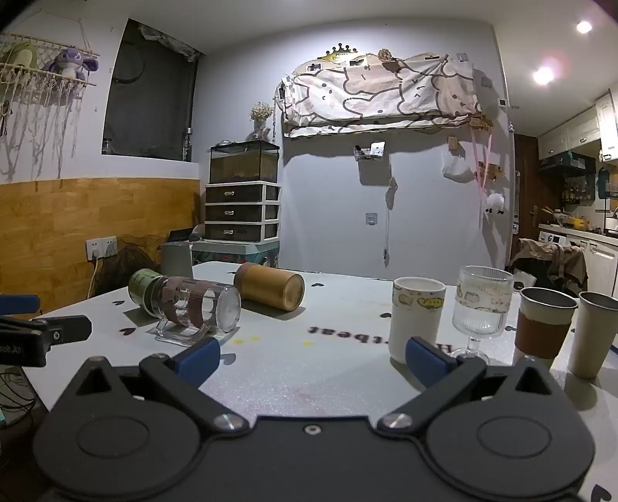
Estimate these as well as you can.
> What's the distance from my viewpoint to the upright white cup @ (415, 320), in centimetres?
30.9 centimetres.
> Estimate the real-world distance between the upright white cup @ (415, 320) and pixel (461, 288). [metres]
0.068 metres.
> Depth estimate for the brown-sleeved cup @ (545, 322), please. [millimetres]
240 millimetres.
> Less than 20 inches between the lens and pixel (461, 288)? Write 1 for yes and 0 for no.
1
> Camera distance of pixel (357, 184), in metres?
1.296 metres.
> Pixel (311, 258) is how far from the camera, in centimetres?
144.5 centimetres.
